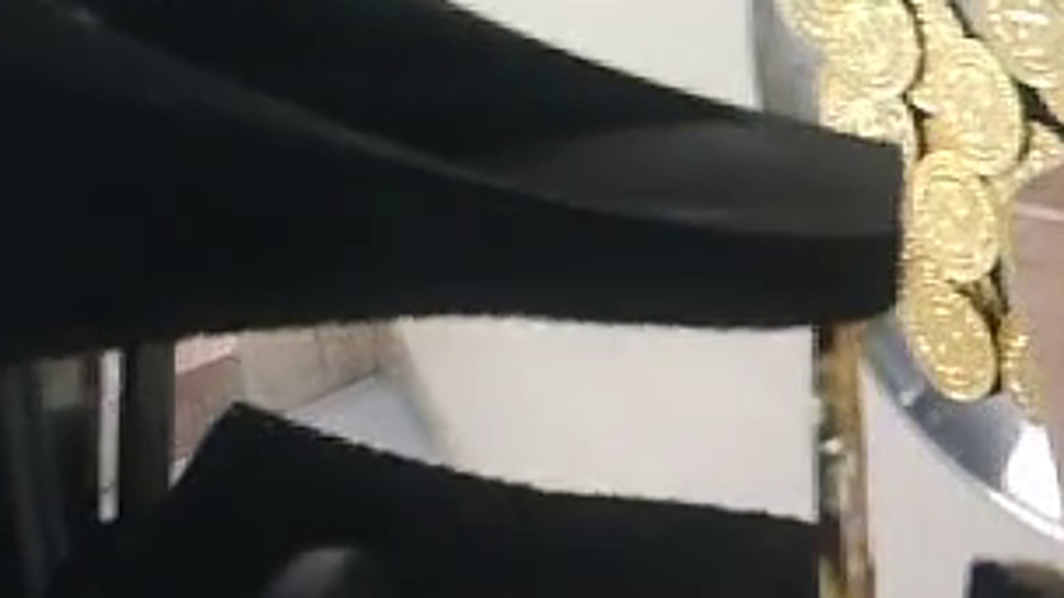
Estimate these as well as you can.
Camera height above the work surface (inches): 10
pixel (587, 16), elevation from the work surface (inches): 0
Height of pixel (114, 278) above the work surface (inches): 9
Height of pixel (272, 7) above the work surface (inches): 9
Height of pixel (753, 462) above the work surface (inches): 0
